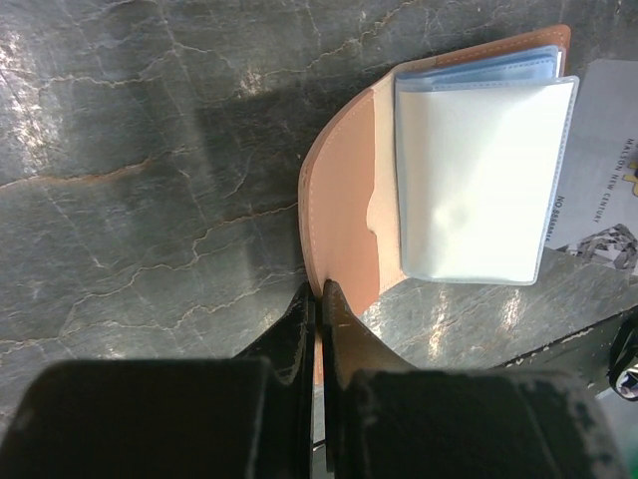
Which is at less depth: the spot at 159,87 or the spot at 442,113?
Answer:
That would be the spot at 159,87.
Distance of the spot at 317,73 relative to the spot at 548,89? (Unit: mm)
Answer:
My estimate is 80 millimeters.
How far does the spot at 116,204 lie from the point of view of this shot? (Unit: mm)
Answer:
I'd say 131 millimeters.
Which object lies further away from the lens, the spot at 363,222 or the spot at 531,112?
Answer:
The more distant is the spot at 363,222.
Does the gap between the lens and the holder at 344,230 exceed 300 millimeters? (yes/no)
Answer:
No.
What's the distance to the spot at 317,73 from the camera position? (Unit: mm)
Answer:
Around 142 millimeters.
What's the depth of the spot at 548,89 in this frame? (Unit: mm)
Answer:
I'd say 130 millimeters.
